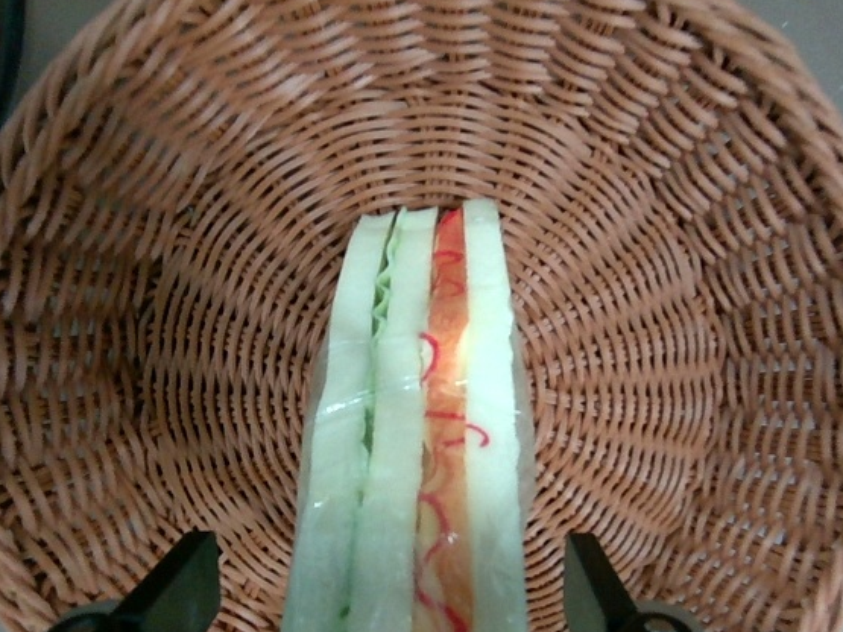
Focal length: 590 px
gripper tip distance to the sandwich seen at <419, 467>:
39mm.
